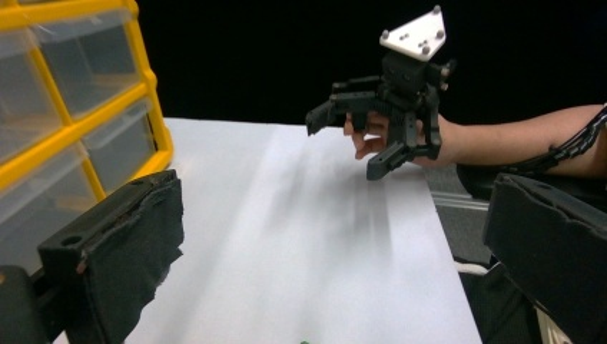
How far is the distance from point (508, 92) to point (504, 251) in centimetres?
111.5

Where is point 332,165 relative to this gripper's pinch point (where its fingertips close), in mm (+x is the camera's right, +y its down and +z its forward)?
(34, -16, 335)

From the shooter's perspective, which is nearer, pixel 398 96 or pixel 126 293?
pixel 126 293

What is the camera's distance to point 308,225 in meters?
0.346

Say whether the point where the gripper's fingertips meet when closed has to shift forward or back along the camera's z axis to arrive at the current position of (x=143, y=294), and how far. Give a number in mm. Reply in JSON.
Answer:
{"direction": "back", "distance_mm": 37}

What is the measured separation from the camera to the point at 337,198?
15.19 inches

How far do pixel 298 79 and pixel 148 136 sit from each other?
87.2 cm

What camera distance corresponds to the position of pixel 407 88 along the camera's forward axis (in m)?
0.307

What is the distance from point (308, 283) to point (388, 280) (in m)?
0.075

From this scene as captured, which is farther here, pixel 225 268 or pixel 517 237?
pixel 225 268

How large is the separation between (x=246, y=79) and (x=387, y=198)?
0.954 meters

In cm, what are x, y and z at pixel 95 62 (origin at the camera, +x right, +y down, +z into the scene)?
(-20.4, -10.8, 30.4)

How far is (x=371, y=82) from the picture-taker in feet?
1.103

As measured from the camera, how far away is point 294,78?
119.4 centimetres

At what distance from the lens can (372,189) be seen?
15.81 inches

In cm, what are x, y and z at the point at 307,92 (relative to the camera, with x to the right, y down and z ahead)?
(2.0, -31.4, 122.8)

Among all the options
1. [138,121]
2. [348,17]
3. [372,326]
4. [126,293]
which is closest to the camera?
[126,293]

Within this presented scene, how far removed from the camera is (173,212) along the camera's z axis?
0.090 m

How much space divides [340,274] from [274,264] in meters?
0.064

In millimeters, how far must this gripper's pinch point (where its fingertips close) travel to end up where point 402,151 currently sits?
185

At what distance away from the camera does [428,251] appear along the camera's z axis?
317 mm

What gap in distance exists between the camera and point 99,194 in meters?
0.319

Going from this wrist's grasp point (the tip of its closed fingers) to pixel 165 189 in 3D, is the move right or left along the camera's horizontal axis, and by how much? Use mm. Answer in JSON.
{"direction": "left", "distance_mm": 48}

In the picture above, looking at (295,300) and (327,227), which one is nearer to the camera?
(295,300)

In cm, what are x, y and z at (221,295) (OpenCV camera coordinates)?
(-7.1, 10.9, 27.2)

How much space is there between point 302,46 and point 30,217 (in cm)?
102.5

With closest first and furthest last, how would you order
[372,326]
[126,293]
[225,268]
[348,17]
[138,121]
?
[126,293] < [372,326] < [225,268] < [138,121] < [348,17]
